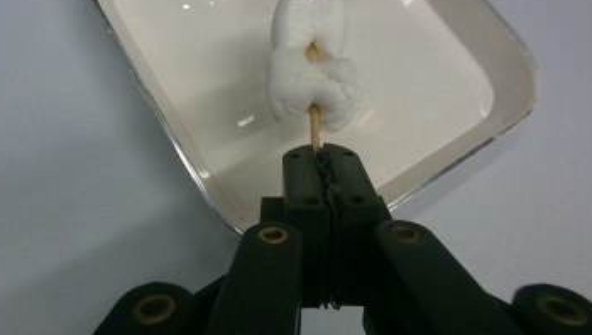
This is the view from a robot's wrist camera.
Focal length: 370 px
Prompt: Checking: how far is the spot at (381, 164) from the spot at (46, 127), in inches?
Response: 4.9 in

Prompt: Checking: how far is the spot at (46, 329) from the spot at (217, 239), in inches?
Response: 2.2 in

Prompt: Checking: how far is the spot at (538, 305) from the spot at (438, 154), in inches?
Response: 4.0 in

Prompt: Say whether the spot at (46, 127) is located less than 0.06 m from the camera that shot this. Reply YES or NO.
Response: NO

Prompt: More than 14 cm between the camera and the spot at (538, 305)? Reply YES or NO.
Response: NO

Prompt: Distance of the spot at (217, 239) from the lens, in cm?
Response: 12.5 cm

